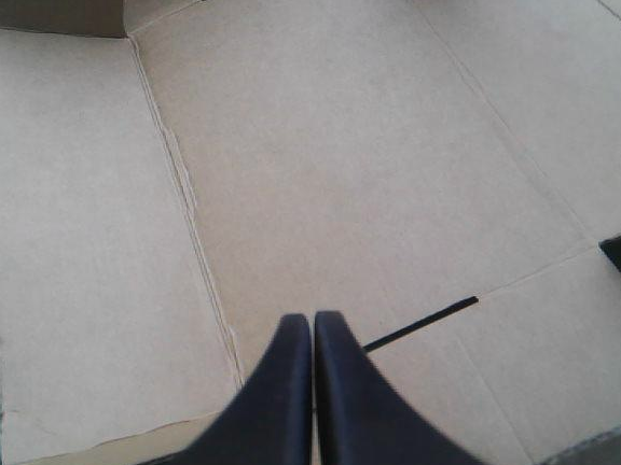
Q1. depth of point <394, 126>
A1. 34.4 cm

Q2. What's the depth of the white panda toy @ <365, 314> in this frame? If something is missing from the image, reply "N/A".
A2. N/A

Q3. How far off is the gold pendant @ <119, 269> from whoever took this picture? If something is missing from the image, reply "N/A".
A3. N/A

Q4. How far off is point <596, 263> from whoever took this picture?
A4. 28.9 cm

